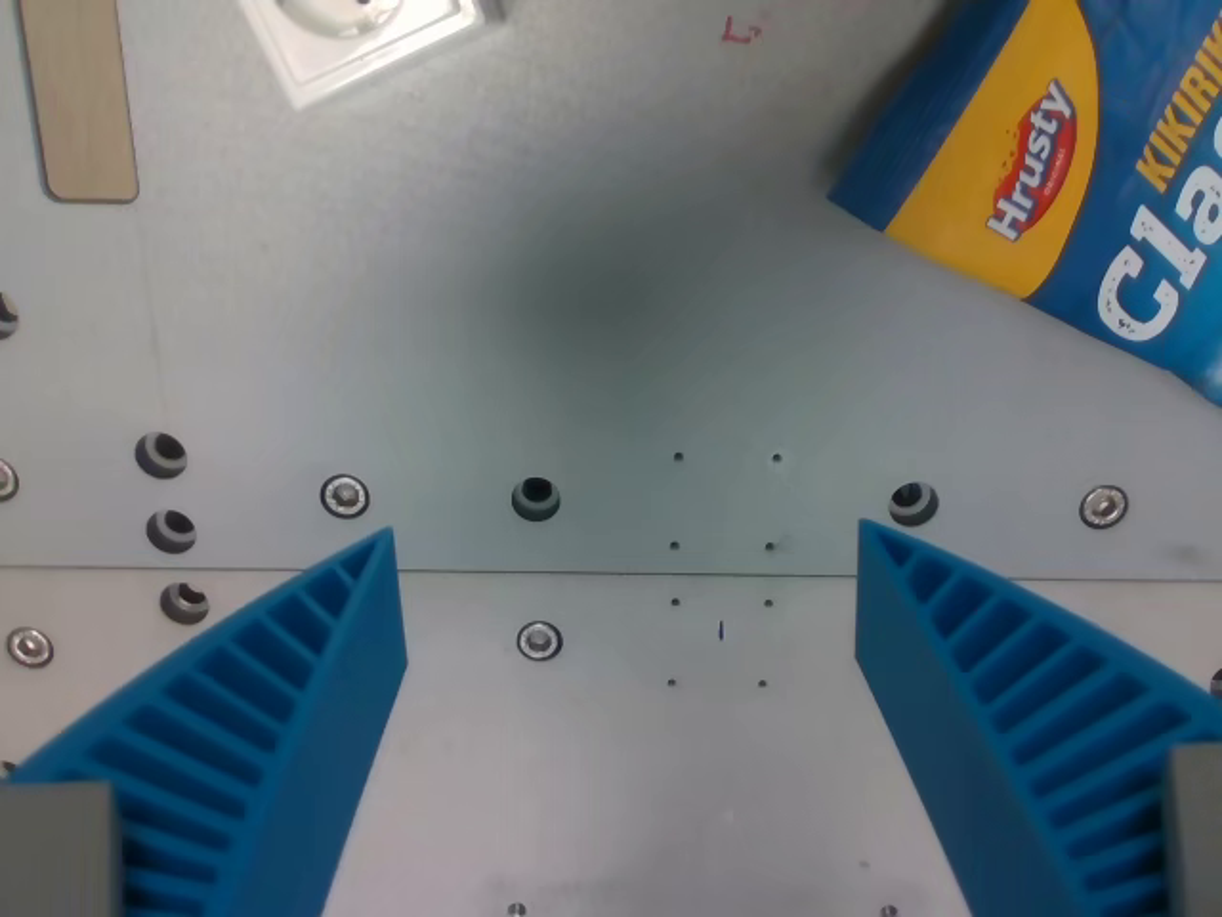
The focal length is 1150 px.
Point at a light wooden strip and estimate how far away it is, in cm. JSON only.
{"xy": [86, 106], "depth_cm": 47.8}
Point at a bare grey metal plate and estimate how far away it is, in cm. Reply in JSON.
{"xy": [611, 304], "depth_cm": 52.4}
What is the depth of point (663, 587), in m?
0.594
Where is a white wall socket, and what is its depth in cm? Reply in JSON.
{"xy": [363, 41], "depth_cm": 46.5}
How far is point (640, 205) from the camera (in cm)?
50.3
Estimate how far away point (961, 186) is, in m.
0.448
